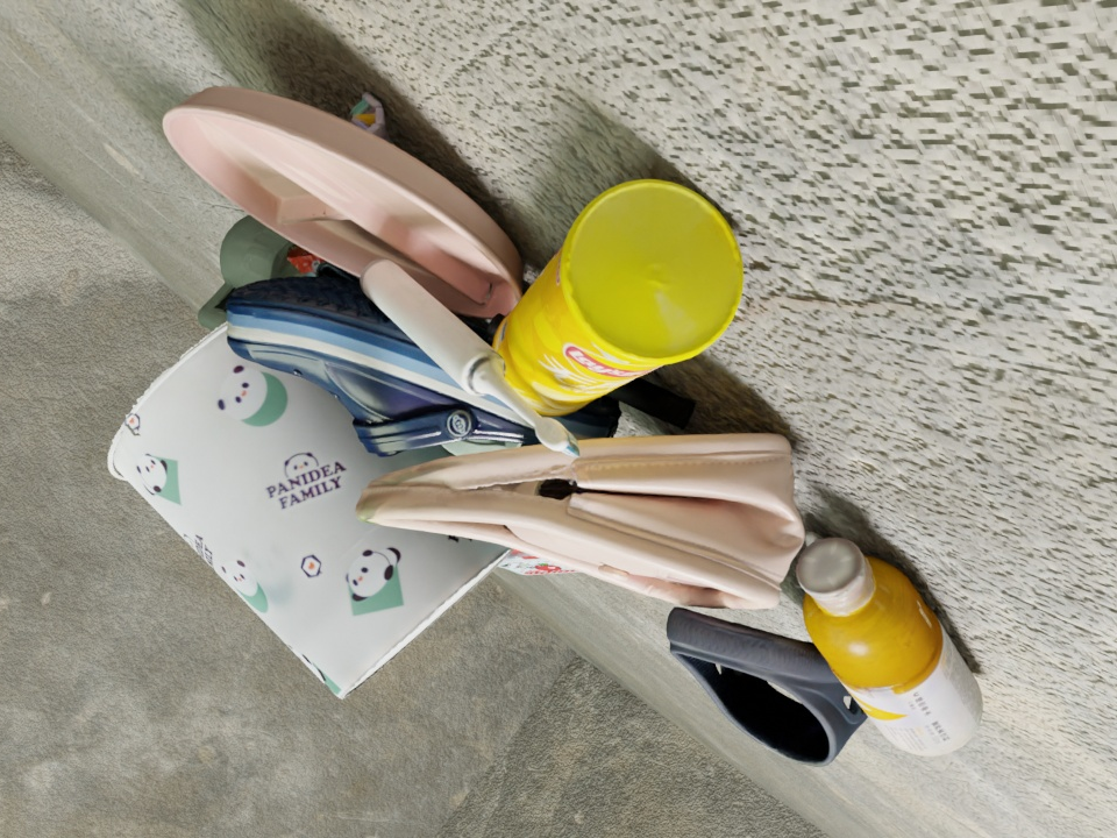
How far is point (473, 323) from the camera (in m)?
0.793
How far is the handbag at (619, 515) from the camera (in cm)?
61.1
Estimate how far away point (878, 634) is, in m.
0.595
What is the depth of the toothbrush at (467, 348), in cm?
56.2
